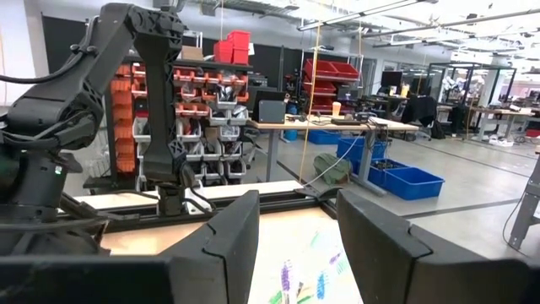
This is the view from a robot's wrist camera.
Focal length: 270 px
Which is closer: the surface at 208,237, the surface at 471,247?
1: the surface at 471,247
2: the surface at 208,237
2: the surface at 208,237
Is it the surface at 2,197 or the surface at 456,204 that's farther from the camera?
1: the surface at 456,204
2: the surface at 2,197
1: the surface at 456,204
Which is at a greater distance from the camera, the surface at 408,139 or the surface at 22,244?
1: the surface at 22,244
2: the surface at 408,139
2: the surface at 408,139
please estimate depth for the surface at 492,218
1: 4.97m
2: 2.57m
2: 2.57m
